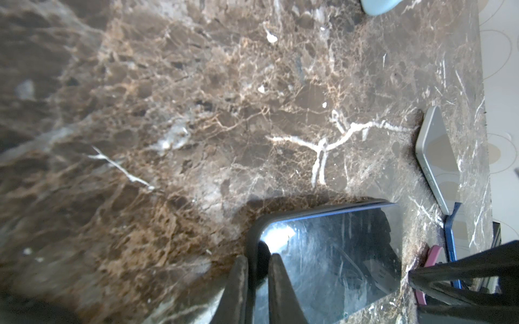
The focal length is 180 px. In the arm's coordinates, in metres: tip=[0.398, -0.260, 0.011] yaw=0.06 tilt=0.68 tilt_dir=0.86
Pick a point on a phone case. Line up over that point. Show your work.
Phone case: pixel (253, 233)
Where the gripper would land: (255, 266)
Offset right in the picture ≈ -0.001 m
Offset up in the picture ≈ 0.016 m
Picture right, in the arm's axes = (cos(yaw), sin(yaw)) = (cos(0.06), sin(0.06)) = (0.998, 0.060)
Picture up, in the arm's axes = (-sin(yaw), cos(yaw)) = (-0.060, 0.998)
Move = offset right × picture right + offset up × picture up = -0.001 × (0.998, 0.060) + 0.016 × (-0.060, 0.998) = (-0.002, 0.016) m
Goal = tip + move = (0.398, -0.260) + (-0.002, 0.016) = (0.396, -0.244) m
Distance to move = √((-0.002)² + 0.016²) = 0.016 m
Lined up before moving (within 0.02 m)? 0.016 < 0.02, so yes
